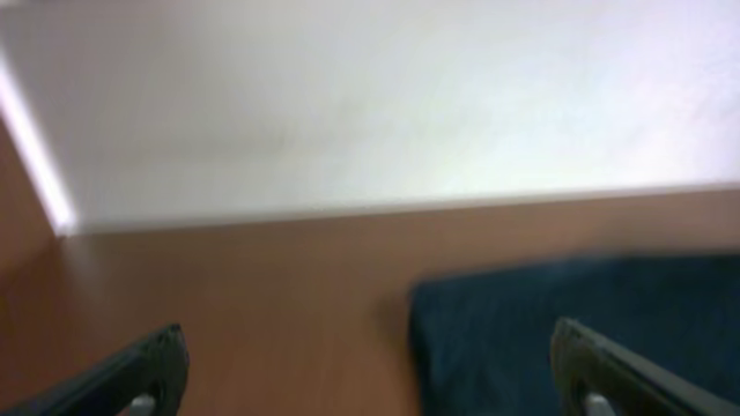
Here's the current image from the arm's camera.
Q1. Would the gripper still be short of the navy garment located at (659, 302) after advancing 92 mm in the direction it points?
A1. yep

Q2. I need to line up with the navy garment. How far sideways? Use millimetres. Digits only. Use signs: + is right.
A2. 294

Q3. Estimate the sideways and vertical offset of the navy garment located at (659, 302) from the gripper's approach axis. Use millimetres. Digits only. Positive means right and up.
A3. 294, -179

